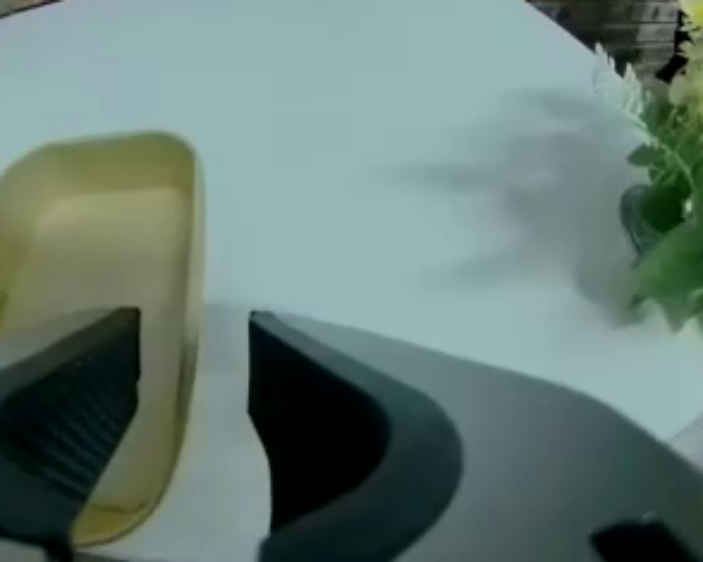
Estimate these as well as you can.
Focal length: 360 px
camera to the spot at pixel (x=350, y=111) longer than camera to the spot at pixel (x=233, y=290)? (yes/no)
yes

Does the camera see the spot at pixel (x=309, y=113) from a shorter distance than the spot at pixel (x=292, y=264)? (yes/no)
no

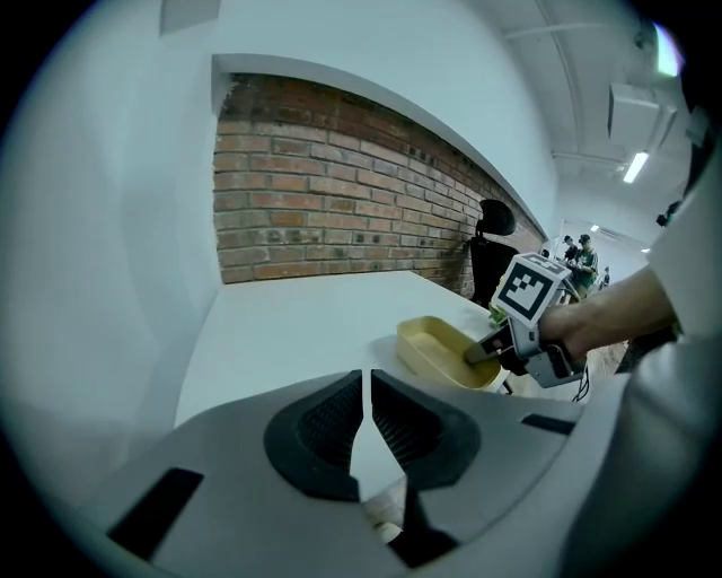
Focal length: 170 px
camera to the spot at pixel (x=271, y=412) longer than camera to the spot at pixel (x=381, y=272)? (yes/no)
no

Does the camera see the spot at pixel (x=235, y=334) from a shorter distance than the spot at pixel (x=431, y=243)? (yes/no)
yes

